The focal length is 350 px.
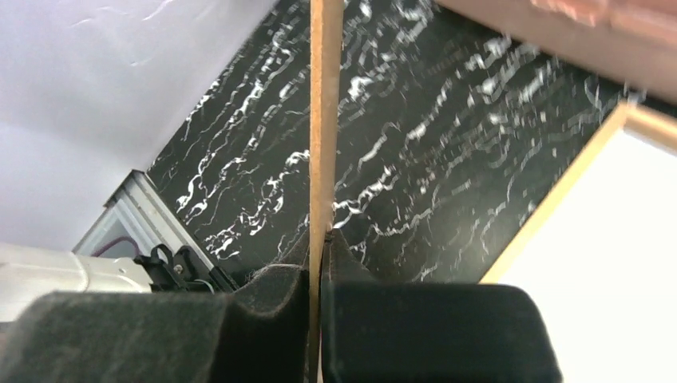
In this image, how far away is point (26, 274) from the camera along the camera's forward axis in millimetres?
284

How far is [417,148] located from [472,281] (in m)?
0.19

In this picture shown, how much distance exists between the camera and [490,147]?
44.4cm

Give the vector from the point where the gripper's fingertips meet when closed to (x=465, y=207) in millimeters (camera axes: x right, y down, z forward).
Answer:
(168, -2, 288)

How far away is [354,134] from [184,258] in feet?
1.14

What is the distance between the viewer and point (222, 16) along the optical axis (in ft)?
1.95

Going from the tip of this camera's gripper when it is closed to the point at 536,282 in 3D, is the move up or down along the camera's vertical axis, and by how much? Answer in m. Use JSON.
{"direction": "down", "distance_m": 0.081}

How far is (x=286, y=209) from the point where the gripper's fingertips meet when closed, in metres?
0.39

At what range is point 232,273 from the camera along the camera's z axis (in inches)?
21.13

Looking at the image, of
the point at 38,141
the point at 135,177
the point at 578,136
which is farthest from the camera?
the point at 135,177

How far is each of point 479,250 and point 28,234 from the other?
730mm

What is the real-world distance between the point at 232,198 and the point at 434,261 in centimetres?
33.5

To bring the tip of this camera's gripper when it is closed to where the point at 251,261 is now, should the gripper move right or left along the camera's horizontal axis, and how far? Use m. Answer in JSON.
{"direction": "left", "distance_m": 0.126}

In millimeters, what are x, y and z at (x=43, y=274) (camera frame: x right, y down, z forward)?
(-257, 69, 297)

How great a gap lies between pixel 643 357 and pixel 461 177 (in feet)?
0.85

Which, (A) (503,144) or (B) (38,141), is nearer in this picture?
(A) (503,144)

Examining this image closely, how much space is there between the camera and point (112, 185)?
2.128 feet

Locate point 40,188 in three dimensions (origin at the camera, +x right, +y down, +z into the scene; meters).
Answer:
(-0.489, -0.010, 0.559)

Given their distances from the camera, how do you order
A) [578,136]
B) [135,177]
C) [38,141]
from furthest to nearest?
[135,177], [38,141], [578,136]

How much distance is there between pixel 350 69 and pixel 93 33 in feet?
1.22

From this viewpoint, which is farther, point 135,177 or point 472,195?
point 135,177

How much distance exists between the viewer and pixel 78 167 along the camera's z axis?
58.1cm

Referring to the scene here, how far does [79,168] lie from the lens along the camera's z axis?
58.5 cm

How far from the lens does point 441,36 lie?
0.51 meters

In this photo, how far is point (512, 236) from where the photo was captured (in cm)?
41.0

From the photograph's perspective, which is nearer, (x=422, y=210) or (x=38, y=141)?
(x=422, y=210)

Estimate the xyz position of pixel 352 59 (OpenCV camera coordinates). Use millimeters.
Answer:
(21, -217, 551)
